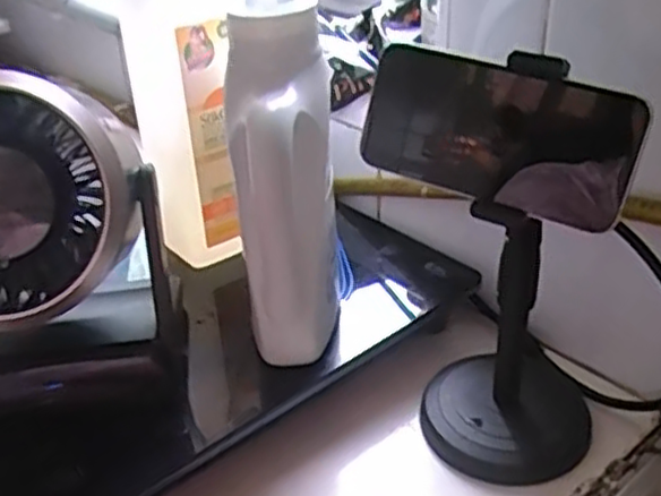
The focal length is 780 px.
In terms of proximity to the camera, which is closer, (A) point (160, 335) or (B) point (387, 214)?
(A) point (160, 335)

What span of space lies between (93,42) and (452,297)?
30.25 inches

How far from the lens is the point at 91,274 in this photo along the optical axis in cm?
43.7

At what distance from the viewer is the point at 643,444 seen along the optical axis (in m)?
0.515

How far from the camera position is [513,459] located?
494 millimetres

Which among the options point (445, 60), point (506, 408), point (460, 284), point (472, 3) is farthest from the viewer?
point (472, 3)

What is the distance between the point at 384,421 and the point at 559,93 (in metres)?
0.265

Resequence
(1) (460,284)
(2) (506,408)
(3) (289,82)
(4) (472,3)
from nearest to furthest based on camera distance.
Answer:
(3) (289,82)
(2) (506,408)
(1) (460,284)
(4) (472,3)

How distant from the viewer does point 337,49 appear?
0.719 m

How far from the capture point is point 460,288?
60.3cm

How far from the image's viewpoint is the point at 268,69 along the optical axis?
0.459m

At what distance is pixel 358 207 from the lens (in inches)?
27.73

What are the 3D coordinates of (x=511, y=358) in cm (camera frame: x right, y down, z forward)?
(11.5, 7.1, 50.5)

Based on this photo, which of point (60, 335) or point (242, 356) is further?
point (242, 356)

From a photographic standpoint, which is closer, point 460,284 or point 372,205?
point 460,284

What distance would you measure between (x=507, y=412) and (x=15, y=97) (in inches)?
14.19

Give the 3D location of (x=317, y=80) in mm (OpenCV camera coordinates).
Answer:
(-8, -102, 478)

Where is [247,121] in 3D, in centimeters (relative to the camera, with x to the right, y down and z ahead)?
(-4.8, -7.3, 44.8)

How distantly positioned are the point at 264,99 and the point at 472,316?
10.95 inches

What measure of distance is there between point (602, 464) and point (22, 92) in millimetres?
419

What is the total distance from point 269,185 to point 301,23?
10.1 centimetres

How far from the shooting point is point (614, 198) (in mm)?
386

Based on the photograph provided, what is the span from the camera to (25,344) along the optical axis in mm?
489
